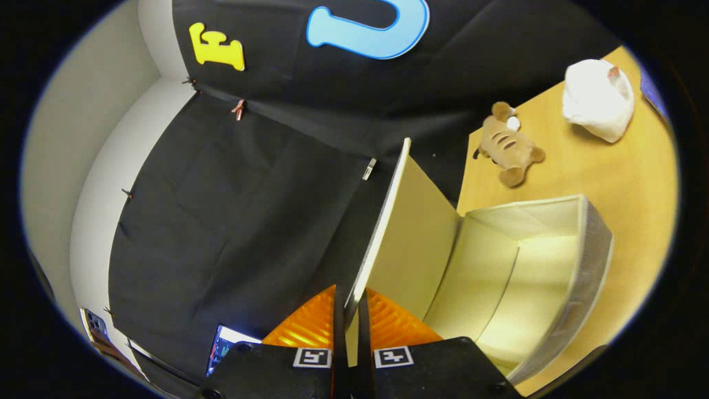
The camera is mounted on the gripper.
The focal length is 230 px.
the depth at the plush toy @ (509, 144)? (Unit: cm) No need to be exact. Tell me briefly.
The camera is 40 cm from the plush toy @ (509, 144).
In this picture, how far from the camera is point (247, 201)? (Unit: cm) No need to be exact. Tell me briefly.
89 cm from the camera.
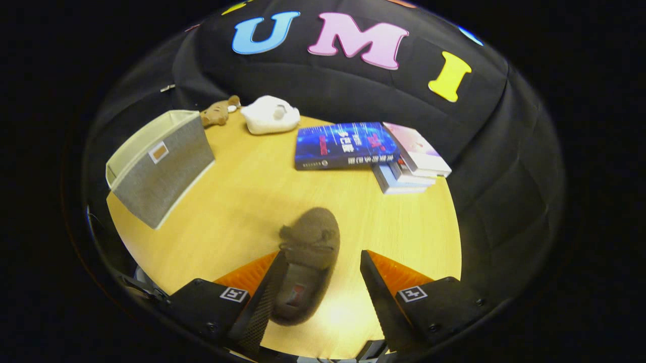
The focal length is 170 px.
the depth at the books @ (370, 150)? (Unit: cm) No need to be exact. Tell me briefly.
The camera is 38 cm from the books @ (370, 150).
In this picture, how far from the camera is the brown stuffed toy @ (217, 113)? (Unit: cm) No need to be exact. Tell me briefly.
48 cm from the camera.
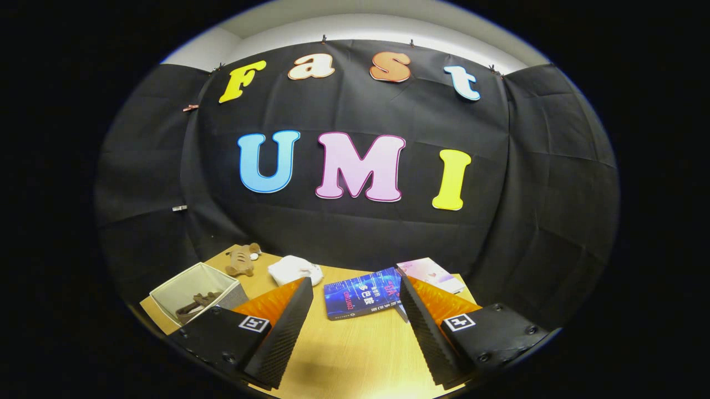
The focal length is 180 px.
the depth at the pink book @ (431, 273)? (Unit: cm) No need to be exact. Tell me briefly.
The camera is 58 cm from the pink book @ (431, 273).
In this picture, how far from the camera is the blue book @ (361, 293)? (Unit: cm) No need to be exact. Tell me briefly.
51 cm from the camera.
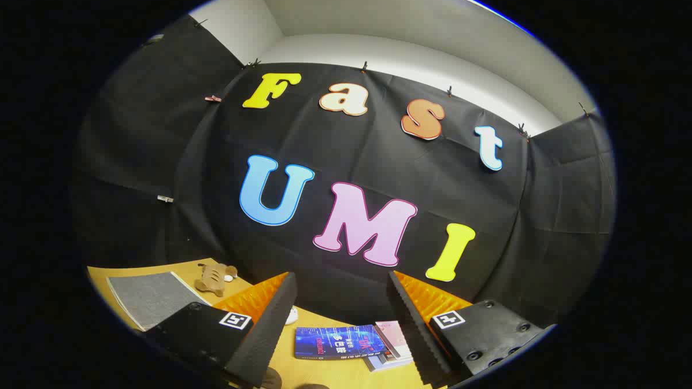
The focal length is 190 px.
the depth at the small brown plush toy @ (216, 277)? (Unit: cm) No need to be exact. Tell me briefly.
The camera is 55 cm from the small brown plush toy @ (216, 277).
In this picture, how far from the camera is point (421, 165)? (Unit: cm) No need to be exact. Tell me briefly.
76 cm from the camera.
